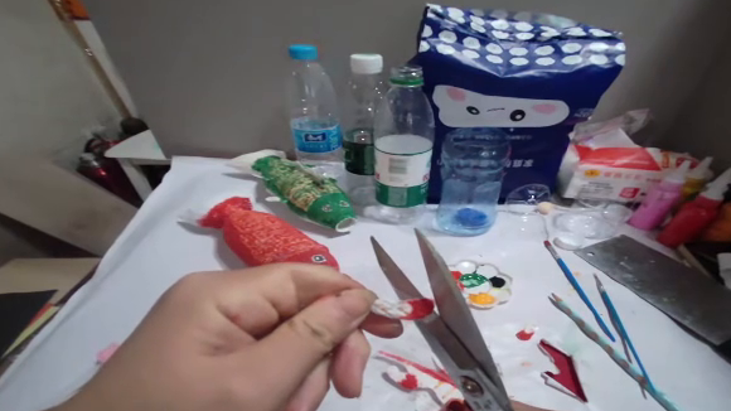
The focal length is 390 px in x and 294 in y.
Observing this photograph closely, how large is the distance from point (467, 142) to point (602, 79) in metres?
0.160

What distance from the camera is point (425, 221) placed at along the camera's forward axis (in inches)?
19.36

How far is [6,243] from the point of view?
1.704 meters

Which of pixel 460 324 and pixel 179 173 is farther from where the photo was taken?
pixel 179 173

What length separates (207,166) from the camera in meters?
0.636

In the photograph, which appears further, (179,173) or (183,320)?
(179,173)

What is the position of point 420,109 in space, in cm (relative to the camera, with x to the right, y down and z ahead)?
(5.7, -12.9, 40.8)

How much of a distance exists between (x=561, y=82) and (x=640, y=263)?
27.1 centimetres

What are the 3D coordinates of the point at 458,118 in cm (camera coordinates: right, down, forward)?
(10.6, -13.1, 45.3)

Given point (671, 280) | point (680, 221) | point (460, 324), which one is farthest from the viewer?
point (680, 221)

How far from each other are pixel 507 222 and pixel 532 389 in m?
0.262

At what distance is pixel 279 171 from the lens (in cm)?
52.1

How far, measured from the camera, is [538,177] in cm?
49.8

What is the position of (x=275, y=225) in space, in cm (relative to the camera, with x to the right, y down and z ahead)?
(-8.8, 2.7, 39.9)

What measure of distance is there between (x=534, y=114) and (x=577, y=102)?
0.145 feet

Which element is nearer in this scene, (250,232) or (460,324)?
(460,324)

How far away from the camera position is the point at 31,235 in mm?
1806

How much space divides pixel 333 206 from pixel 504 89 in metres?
0.243

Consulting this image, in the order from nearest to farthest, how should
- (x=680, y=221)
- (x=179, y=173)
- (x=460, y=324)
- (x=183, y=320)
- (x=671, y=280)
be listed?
(x=183, y=320), (x=460, y=324), (x=671, y=280), (x=680, y=221), (x=179, y=173)

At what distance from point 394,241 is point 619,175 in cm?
30.8

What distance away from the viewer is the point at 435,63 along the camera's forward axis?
405 mm

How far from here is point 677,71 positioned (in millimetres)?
511

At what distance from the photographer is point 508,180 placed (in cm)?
49.8
